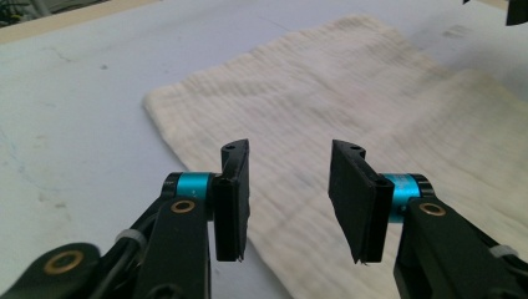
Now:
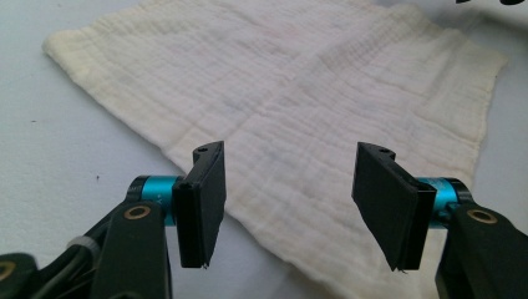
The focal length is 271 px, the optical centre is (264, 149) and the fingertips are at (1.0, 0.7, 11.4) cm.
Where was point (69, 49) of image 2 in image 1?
[162, 106]
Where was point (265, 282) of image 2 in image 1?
out of view
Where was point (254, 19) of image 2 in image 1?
[328, 83]
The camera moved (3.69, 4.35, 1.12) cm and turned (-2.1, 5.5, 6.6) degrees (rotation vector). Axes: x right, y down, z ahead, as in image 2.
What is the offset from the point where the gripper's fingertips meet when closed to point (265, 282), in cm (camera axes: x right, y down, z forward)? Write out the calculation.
Match in image 1: out of view, so can't triangulate
Depth by eye ≈ 11.9 cm
Right of the camera = (x - centre x) * depth / focal length = (265 - 264) * 11.9 / 271 = 0.0 cm
Down from the camera = (y - centre y) * depth / focal length = (282 - 149) * 11.9 / 271 = 5.8 cm
Offset = (right, down, depth) - fingertips = (0.0, 5.8, 11.9) - (1.0, 0.7, 11.4) = (-1.0, 5.1, 0.5) cm
If I closed now, would that point be between the fingertips? no
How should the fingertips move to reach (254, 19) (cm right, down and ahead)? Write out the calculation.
Match in image 1: (328, 83)
Lens distortion: small
With the camera's turn undone = (328, 83) rotated by (2.1, -5.5, -6.6) degrees = (293, 68)
Shift in y = 68 - 19 = 49 px
Pixels from centre = 68 - 149 = -81 px
Depth = (focal length * move down - pixels from centre * move ahead) / shift = (271 * 4.35 - (-81) * 1.12) / 49 = (1178.85 - (-90.72)) / 49 = 1269.57 / 49 = 25.9 cm
Right of the camera = (x - centre x) * depth / focal length = (254 - 264) * 25.9 / 271 = -1.0 cm
Down from the camera = (y - centre y) * depth / focal length = (19 - 149) * 25.9 / 271 = -12.4 cm
Offset = (right, down, depth) - fingertips = (-1.0, -12.4, 25.9) - (1.0, 0.7, 11.4) = (-2.0, -13.1, 14.5) cm
If I closed now, would that point be between the fingertips? no
